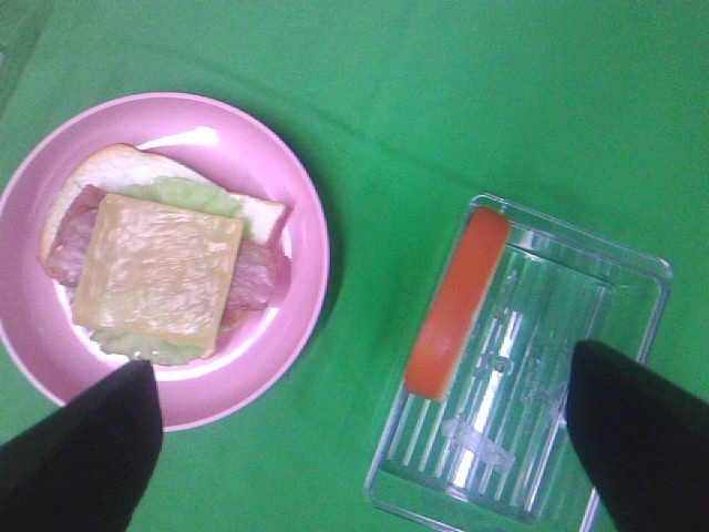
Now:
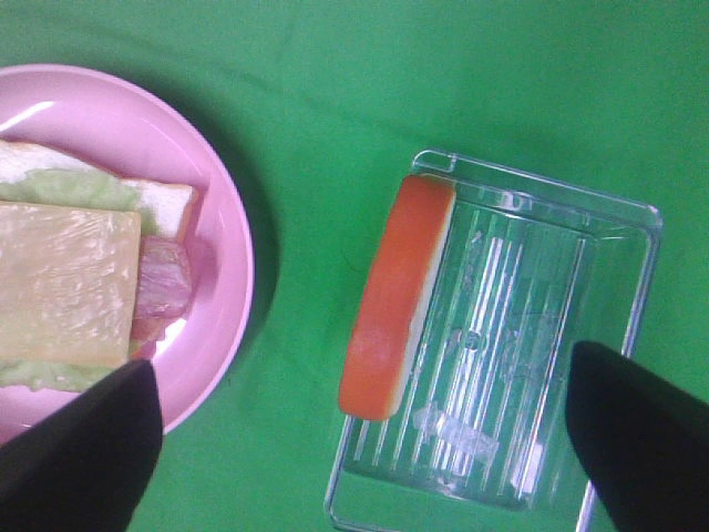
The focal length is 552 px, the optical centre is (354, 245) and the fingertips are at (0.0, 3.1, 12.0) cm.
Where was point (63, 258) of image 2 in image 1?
[175, 251]
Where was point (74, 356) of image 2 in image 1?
[171, 334]
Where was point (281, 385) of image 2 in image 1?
[332, 385]
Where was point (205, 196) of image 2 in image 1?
[290, 215]
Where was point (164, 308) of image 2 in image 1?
[250, 301]
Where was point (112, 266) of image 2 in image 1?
[214, 261]
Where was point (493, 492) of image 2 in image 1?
[506, 502]
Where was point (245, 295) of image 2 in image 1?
[317, 299]
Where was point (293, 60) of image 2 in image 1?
[375, 111]
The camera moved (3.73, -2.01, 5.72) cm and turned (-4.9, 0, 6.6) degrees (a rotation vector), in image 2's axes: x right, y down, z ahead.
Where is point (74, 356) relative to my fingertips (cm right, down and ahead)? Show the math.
Match in image 1: (171, 334)
Lens distortion: small
Without the rotation = (171, 334) rotated by (4.9, 0, -6.6) degrees = (182, 306)
Parallax in x = 182 − 74 = 108 px
Pixels from centre = 182 − 354 = -172 px
Depth = (focal length × move right − pixels from centre × move ahead) / parallax = (552 × 3.73 − (-172) × 5.72) / 108 = (2058.96 − (-983.84)) / 108 = 3042.8 / 108 = 28.2 cm
Right of the camera ≈ -14.2 cm
Down from the camera ≈ 5.6 cm
From the fingertips = (right, down, depth) − fingertips = (-14.2, 5.6, 28.2) − (0.0, 3.1, 12.0) = (-14.2, 2.5, 16.2) cm
Would closing now pinch that exact spot? no
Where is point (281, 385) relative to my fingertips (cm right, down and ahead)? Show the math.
Match in image 1: (332, 385)
Lens distortion: small
Without the rotation = (332, 385) rotated by (4.9, 0, -6.6) degrees = (346, 337)
Parallax in x = 346 − 281 = 65 px
Pixels from centre = 346 − 354 = -8 px
Depth = (focal length × move right − pixels from centre × move ahead) / parallax = (552 × 3.73 − (-8) × 5.72) / 65 = (2058.96 − (-45.76)) / 65 = 2104.72 / 65 = 32.4 cm
Right of the camera = (x − centre x) × depth / focal length = (281 − 354) × 32.4 / 552 = -4.3 cm
Down from the camera = (y − centre y) × depth / focal length = (385 − 245) × 32.4 / 552 = 8.2 cm
From the fingertips = (right, down, depth) − fingertips = (-4.3, 8.2, 32.4) − (0.0, 3.1, 12.0) = (-4.3, 5.1, 20.4) cm
Would closing now pinch that exact spot? no
